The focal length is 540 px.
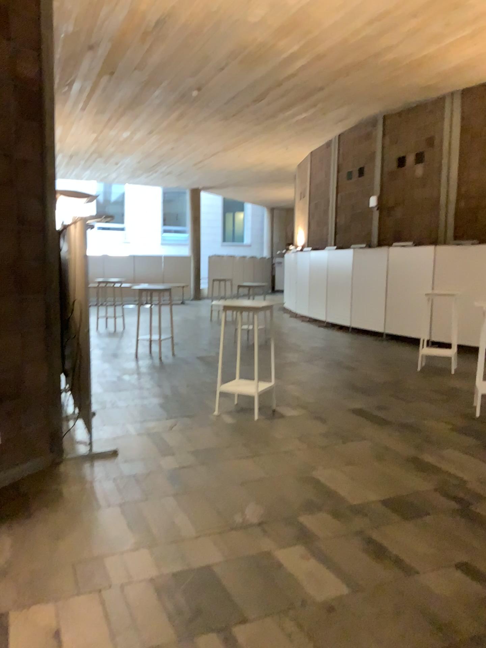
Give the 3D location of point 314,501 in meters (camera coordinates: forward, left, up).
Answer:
(3.55, -0.47, -1.22)

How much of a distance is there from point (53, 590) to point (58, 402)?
196cm

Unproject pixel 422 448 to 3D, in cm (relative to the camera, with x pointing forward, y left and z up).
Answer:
(457, -154, -111)

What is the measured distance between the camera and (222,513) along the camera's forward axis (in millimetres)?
3355

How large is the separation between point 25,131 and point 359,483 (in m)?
3.47

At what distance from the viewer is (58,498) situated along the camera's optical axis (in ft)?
11.6

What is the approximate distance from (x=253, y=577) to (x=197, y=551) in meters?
0.38

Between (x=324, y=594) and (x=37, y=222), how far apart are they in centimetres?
312

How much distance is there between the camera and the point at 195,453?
4.42 m

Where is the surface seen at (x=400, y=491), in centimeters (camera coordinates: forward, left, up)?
(372, -109, -121)

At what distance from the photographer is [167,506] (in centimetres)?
345

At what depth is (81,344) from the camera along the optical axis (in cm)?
452

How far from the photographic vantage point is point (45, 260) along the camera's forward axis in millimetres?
4082

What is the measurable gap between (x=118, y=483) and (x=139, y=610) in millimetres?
1433

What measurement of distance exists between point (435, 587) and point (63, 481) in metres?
2.53

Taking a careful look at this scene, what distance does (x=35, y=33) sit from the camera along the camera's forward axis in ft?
12.5

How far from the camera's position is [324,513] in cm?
337

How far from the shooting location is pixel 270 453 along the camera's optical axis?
443cm
